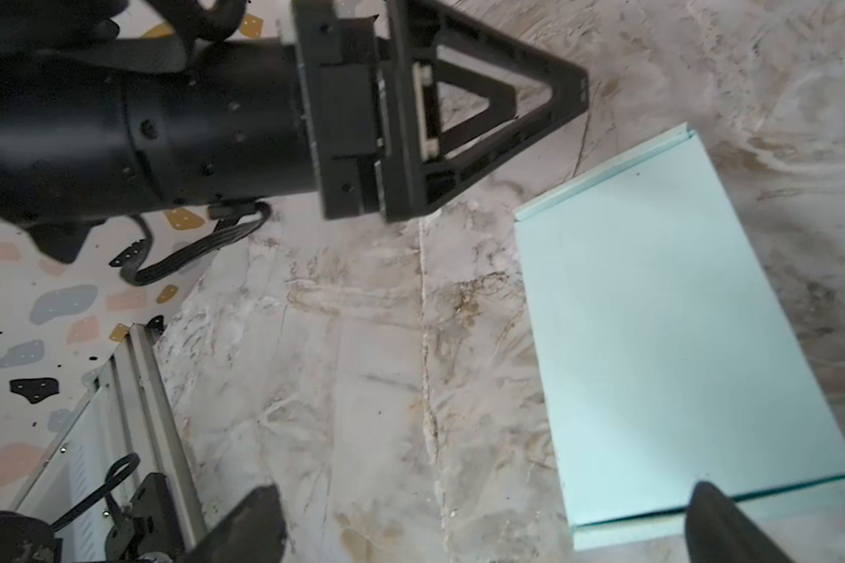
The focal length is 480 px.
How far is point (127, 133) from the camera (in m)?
0.15
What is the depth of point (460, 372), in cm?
29.7
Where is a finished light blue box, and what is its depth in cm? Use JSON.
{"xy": [677, 378], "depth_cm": 19.2}
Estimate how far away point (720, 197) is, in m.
0.21
